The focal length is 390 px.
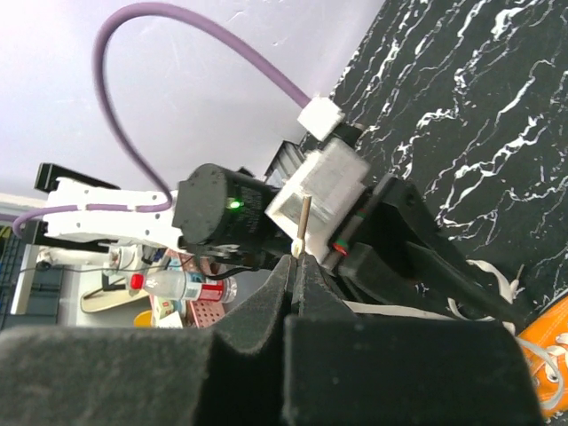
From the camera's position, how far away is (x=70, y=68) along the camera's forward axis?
0.646 metres

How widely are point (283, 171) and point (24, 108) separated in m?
0.465

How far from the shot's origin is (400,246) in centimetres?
25.5

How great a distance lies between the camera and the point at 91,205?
0.413 meters

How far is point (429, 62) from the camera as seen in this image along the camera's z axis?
54.5cm

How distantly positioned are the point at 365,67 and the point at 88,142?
0.518 meters

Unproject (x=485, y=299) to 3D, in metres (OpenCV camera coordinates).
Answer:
(0.132, 0.057, 0.240)

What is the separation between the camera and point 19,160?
71.8 centimetres

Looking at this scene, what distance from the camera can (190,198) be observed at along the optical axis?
0.277m

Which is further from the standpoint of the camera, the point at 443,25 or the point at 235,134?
the point at 235,134

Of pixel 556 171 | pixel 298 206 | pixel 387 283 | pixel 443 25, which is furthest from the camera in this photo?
pixel 443 25

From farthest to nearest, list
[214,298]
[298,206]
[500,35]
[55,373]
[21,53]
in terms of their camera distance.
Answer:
[214,298]
[21,53]
[500,35]
[298,206]
[55,373]

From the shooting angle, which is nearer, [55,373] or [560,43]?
[55,373]

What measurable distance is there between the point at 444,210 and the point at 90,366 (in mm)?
496

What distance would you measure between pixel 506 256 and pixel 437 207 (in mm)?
114

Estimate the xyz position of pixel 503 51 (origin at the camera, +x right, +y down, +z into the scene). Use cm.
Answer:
(26.9, -19.8, 44.8)

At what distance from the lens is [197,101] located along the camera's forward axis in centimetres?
73.7

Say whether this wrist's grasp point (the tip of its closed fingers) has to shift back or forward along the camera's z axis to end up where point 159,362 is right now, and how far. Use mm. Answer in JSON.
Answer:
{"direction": "back", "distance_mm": 117}

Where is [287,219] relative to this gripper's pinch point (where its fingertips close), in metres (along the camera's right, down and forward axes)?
(-0.003, -0.015, 0.064)

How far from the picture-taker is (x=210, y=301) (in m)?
0.763

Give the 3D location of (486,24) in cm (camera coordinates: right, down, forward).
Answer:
(26.2, -24.4, 47.6)

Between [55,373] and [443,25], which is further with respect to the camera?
[443,25]

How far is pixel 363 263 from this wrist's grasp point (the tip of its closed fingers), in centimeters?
7.9

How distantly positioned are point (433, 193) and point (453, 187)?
31mm

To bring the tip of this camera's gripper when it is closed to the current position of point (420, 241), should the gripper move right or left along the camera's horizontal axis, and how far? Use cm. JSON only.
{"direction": "right", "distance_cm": 8.2}

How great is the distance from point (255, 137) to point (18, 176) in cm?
43.9

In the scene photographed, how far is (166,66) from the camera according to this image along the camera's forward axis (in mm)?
683
